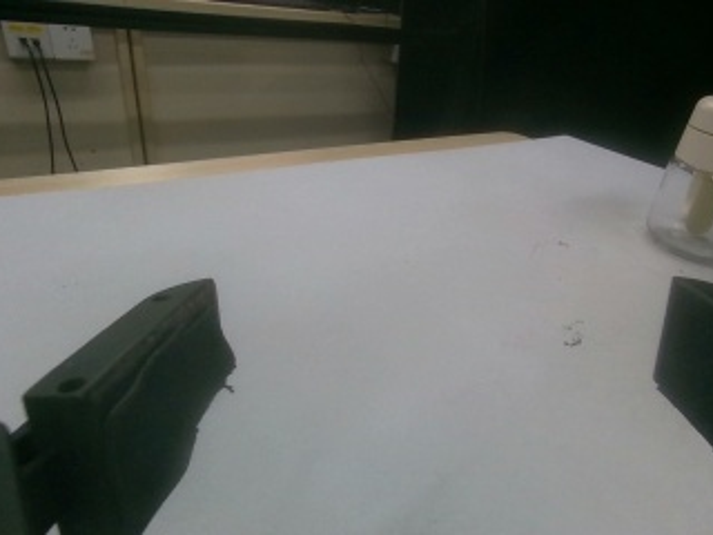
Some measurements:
1. Tell me the distance from the viewpoint to the point at x=426, y=357. Measure in centimeters. Roughly is fine.
24 cm.
2. depth of the point at x=408, y=41
Measure in centimeters. Roughly is fine.
159 cm.
3. the depth at the point at x=45, y=148, in centimeters? Roughly is fine.
132 cm.
4. What's the distance from my viewpoint to the point at x=491, y=304, in centimeters? Roughly is fine.
29 cm.
5. How far back from the lens is the point at x=662, y=304, in centimeters? Roughly is fine.
30 cm.
6. How far is the point at x=288, y=103 from me, looking through this camera, in centimeters? Roughly is fine.
165 cm.
7. Find out if the point at x=444, y=444 is farther than 25 cm from the camera
Nope.
